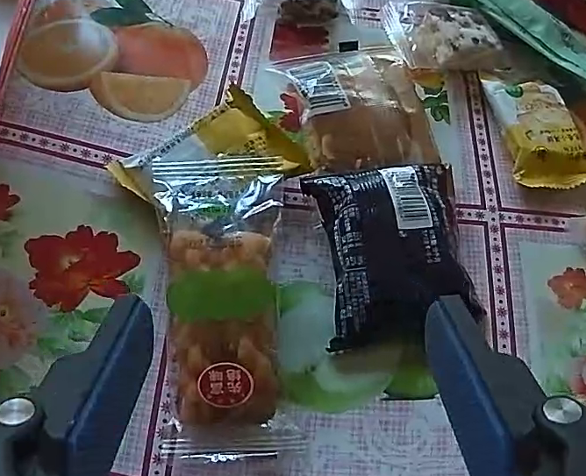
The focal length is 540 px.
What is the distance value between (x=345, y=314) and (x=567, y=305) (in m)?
0.098

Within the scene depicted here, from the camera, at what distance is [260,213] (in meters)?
0.189

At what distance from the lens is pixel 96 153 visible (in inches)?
8.17

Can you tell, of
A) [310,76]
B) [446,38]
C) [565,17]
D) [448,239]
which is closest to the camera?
[448,239]

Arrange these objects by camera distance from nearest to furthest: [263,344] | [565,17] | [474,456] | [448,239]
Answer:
[474,456] < [263,344] < [448,239] < [565,17]

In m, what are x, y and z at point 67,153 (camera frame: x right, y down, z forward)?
(-0.091, -0.032, 0.204)

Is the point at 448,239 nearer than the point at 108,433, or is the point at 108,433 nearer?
the point at 108,433

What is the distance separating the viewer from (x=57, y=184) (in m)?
0.197

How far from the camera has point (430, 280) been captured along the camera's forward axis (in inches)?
7.40

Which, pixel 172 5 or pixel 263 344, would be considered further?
pixel 172 5

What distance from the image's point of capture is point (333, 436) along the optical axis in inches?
6.94

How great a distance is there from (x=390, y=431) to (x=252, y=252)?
79mm

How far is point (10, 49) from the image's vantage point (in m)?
0.179

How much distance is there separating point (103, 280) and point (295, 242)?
75 mm

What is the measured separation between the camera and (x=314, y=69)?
0.727 ft

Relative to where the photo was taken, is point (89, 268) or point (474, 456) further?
point (89, 268)

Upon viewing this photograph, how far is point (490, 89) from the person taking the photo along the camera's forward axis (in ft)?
0.785

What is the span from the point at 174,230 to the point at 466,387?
118 mm

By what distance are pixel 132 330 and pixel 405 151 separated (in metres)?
0.144

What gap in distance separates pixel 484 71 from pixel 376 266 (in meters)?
0.139

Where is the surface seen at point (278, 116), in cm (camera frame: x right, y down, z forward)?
(-0.7, -5.5, 24.0)

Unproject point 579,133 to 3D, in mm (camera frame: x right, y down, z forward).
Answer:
(149, -50, 249)

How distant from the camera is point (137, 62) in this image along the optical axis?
0.764ft
